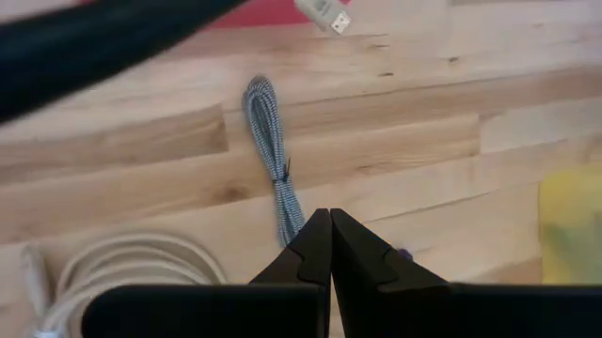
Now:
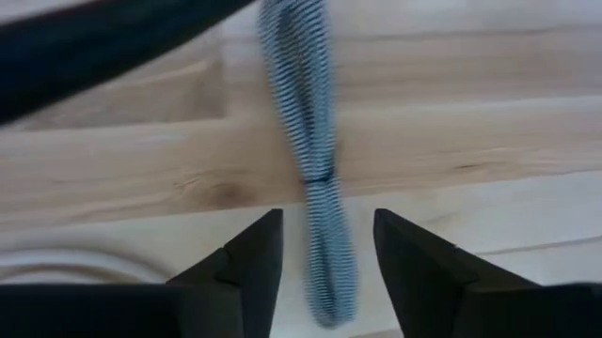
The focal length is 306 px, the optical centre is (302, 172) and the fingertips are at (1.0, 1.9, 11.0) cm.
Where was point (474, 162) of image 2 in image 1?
[368, 164]
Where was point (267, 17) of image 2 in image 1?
[246, 100]
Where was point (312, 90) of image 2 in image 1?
[273, 133]
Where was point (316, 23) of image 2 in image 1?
[272, 101]
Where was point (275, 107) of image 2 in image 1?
[254, 143]
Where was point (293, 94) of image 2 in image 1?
[262, 136]
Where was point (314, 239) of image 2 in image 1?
[282, 216]
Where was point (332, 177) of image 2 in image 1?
[287, 179]
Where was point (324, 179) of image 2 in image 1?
[283, 179]
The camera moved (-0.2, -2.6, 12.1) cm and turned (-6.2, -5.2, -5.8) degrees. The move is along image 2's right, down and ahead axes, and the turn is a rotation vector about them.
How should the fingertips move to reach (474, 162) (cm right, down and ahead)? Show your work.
Match in image 1: (368, 164)
Lens distortion: small
Without the rotation = (368, 164) rotated by (6.2, 5.2, 5.8) degrees = (401, 138)
Shift in x = 401 - 474 = -73 px
Pixels from centre = 401 - 302 = 99 px
Depth = (focal length * move right - pixels from centre * move ahead) / shift = (306 * (-0.2) - 99 * 12.1) / (-73) = (-61.2 - 1197.9) / (-73) = -1259.1 / (-73) = 17.2 cm
Right of the camera = (x - centre x) * depth / focal length = (474 - 302) * 17.2 / 306 = 9.7 cm
Down from the camera = (y - centre y) * depth / focal length = (162 - 172) * 17.2 / 306 = -0.6 cm
From the fingertips = (right, down, depth) - fingertips = (9.7, -0.6, 17.2) - (1.0, 1.9, 11.0) = (8.7, -2.5, 6.2) cm
Would the fingertips close on that exact spot? no
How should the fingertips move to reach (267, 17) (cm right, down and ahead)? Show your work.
Match in image 1: (246, 100)
Lens distortion: small
Without the rotation = (246, 100) rotated by (6.2, 5.2, 5.8) degrees = (282, 61)
Shift in y = 61 - 17 = 44 px
Pixels from centre = 61 - 172 = -111 px
Depth = (focal length * move down - pixels from centre * move ahead) / shift = (306 * (-2.6) - (-111) * 12.1) / 44 = (-795.6 - (-1343.1)) / 44 = 547.5 / 44 = 12.4 cm
Right of the camera = (x - centre x) * depth / focal length = (267 - 302) * 12.4 / 306 = -1.4 cm
Down from the camera = (y - centre y) * depth / focal length = (17 - 172) * 12.4 / 306 = -6.3 cm
From the fingertips = (right, down, depth) - fingertips = (-1.4, -6.3, 12.4) - (1.0, 1.9, 11.0) = (-2.4, -8.2, 1.4) cm
Would the fingertips close on that exact spot? no
